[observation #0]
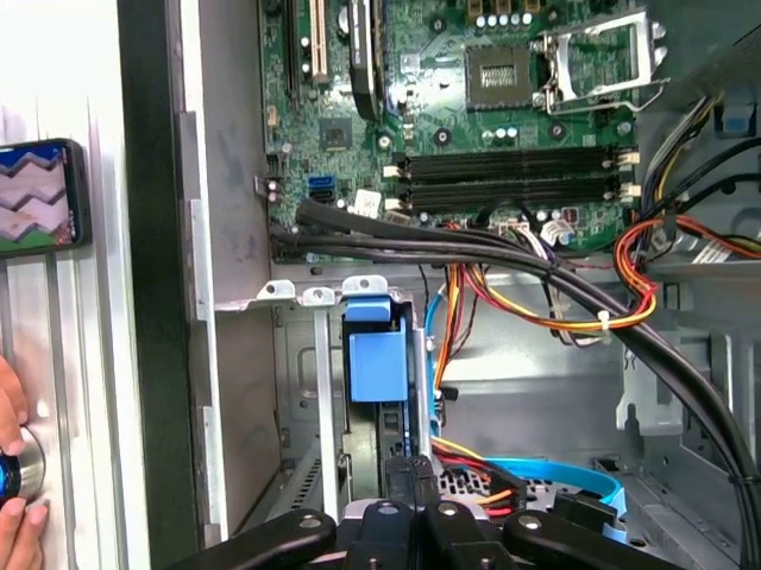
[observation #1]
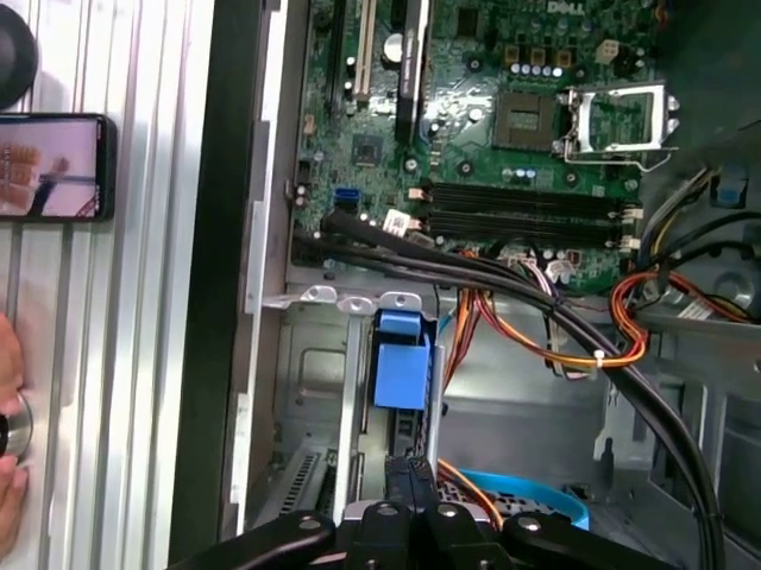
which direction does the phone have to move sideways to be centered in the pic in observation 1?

right

